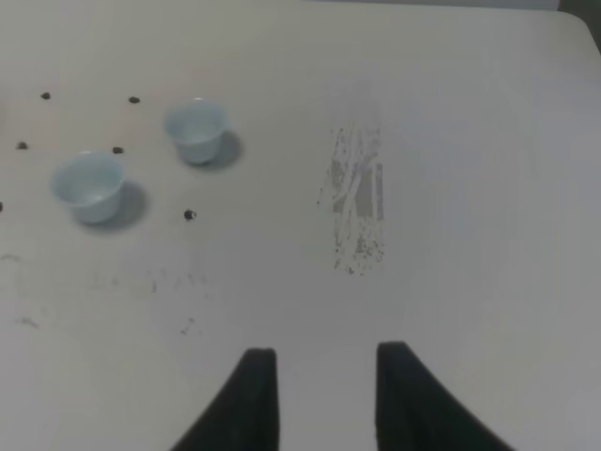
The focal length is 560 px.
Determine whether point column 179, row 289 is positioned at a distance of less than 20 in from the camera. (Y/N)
Y
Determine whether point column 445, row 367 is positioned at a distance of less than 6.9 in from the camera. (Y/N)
N
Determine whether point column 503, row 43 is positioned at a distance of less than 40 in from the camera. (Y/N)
Y
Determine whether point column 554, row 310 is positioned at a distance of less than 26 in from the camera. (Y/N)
Y
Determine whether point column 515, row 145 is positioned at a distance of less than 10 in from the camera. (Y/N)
N
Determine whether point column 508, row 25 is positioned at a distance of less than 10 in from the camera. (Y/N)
N
